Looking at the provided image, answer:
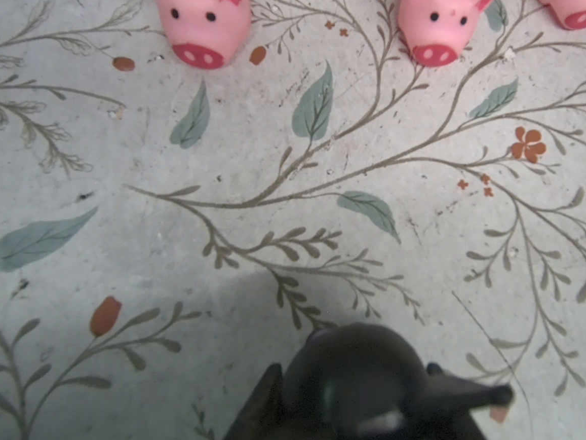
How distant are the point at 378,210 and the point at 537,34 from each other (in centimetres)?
10.8

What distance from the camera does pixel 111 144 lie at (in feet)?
0.437

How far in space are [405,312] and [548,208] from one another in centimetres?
7.0

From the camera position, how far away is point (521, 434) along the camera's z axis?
0.361 ft

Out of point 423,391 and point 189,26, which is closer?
point 423,391

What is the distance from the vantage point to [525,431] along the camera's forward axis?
0.110 m

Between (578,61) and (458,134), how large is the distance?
7.0 centimetres

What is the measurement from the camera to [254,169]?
0.129 metres

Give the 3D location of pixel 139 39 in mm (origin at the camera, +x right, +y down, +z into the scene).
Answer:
(-58, -66, 140)

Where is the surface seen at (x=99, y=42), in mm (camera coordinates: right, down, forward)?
(-72, -64, 140)

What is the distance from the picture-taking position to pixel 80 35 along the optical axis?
5.54 inches

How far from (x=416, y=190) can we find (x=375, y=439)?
0.264 ft

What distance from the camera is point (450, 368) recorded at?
114 mm

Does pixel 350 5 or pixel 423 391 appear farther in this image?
pixel 350 5

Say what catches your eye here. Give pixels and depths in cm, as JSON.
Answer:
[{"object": "black-eared purple figurine", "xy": [359, 391], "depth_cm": 7.3}]

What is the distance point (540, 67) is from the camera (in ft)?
0.425

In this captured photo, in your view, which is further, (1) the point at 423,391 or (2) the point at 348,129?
(2) the point at 348,129

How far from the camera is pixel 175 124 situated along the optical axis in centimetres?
13.3
